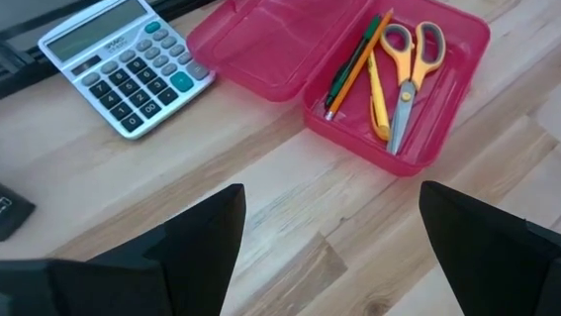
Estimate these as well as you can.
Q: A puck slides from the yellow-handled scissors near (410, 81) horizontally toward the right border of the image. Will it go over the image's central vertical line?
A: No.
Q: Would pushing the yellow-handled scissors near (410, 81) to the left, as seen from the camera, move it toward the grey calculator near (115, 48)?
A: Yes.
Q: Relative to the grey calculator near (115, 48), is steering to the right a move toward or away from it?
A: Away from.
